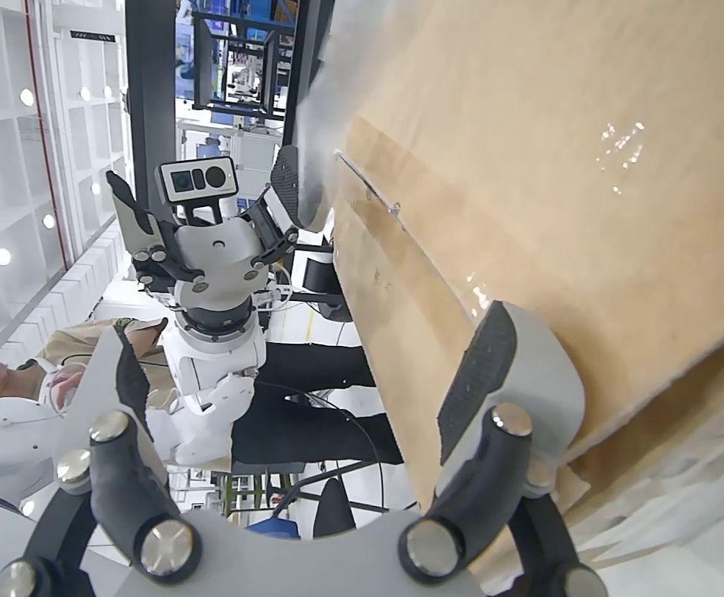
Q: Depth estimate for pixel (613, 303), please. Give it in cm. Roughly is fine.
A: 9 centimeters
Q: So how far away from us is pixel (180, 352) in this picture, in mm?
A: 324 millimeters
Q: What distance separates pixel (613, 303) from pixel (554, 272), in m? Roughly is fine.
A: 0.02 meters
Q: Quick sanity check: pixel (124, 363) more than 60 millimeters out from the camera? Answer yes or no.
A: yes
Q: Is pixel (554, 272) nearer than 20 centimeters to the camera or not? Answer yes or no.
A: yes
